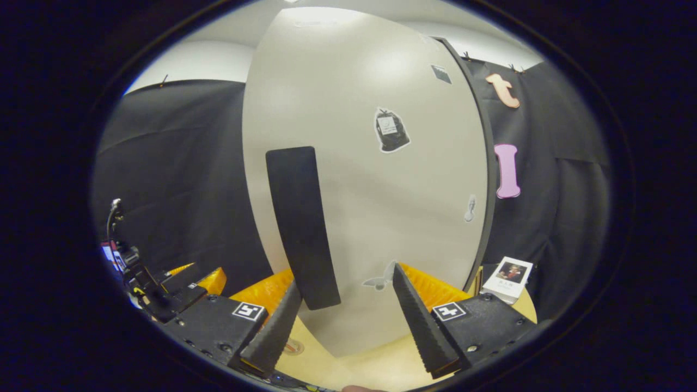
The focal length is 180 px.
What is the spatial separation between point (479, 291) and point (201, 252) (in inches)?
41.65

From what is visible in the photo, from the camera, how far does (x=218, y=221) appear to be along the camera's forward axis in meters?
0.500

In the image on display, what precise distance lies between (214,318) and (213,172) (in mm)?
601

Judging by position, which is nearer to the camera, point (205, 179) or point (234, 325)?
point (234, 325)

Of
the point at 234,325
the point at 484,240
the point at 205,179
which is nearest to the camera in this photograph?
the point at 234,325

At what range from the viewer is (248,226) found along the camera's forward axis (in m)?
0.524

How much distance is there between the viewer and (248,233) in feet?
1.721

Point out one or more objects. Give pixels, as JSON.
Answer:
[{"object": "small printed card", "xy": [509, 277]}]

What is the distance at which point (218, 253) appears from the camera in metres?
0.498

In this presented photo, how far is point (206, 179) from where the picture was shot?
467 mm

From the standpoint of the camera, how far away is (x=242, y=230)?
52.2 centimetres

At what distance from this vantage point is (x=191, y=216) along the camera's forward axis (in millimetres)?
456

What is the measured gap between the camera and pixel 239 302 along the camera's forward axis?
7.4cm

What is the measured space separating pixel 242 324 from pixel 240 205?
1.794ft

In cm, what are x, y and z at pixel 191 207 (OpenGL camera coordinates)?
(-53.2, 2.1, -45.5)

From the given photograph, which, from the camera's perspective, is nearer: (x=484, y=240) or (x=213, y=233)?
(x=484, y=240)

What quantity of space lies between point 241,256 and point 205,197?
260mm

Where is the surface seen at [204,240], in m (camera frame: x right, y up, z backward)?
(-0.489, -0.112, -0.480)
